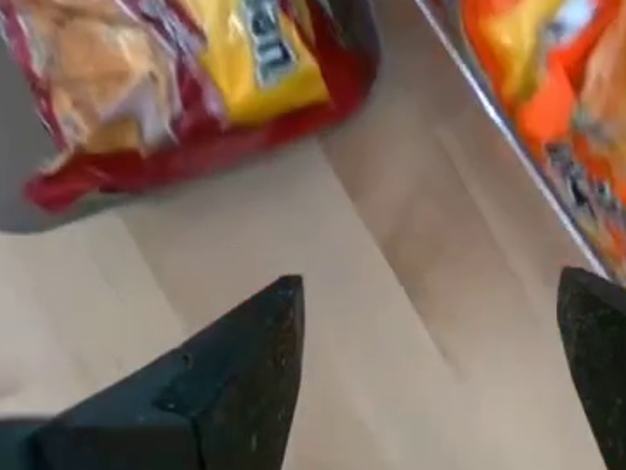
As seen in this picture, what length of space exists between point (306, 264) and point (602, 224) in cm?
12.9

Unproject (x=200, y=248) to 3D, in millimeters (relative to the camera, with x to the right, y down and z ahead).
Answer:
(-50, 6, 264)

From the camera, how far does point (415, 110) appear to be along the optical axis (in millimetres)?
254

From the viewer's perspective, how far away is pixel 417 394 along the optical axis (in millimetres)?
260

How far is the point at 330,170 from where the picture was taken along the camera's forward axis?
0.847 feet

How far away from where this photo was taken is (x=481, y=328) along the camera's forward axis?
0.256 m

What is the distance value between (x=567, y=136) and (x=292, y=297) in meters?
0.121

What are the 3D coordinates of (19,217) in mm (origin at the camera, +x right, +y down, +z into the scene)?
(-131, -8, 270)

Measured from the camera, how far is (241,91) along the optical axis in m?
0.179

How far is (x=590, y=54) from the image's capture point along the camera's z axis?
166mm

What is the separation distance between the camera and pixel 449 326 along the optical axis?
257mm

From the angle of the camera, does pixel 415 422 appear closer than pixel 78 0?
No

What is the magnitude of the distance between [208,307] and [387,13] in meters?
0.157

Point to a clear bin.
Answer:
(496, 124)

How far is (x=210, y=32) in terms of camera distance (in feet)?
0.585

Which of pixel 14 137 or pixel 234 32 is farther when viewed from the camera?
pixel 14 137

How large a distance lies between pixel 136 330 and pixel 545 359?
0.188 meters

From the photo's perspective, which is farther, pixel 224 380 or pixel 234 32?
pixel 234 32
